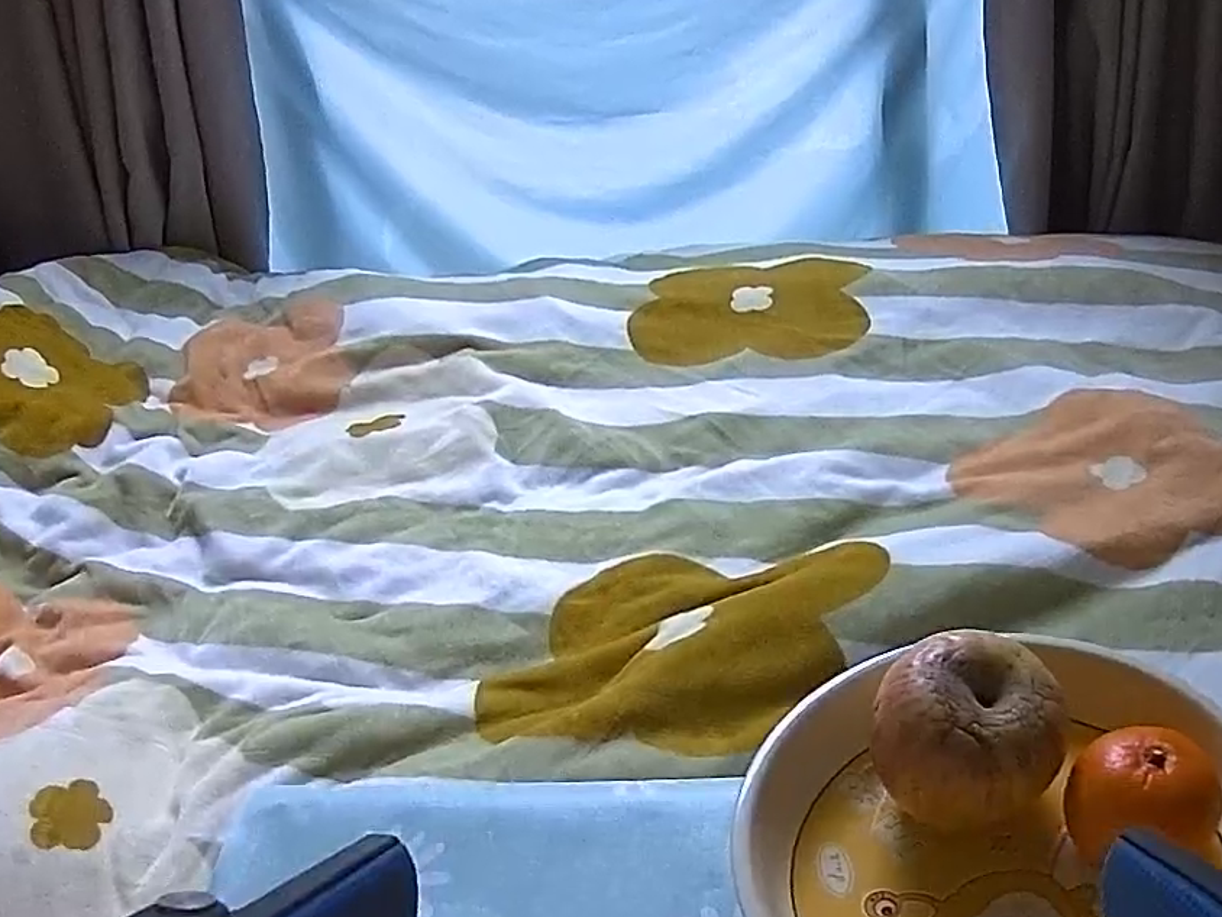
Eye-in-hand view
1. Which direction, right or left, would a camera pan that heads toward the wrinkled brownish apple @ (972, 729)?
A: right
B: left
A
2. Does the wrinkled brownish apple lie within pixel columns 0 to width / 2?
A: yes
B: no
B
